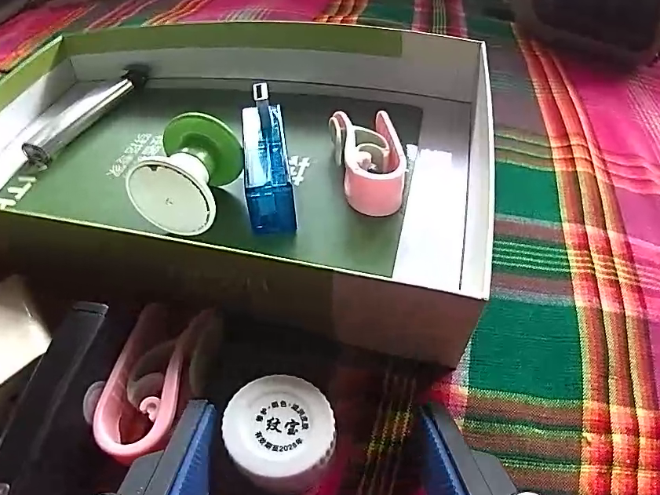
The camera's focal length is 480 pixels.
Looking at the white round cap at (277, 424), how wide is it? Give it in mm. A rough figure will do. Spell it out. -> twenty-six millimetres
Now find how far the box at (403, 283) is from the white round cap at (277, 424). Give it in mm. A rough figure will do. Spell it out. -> forty-four millimetres
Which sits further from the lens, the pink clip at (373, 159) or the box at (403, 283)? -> the pink clip
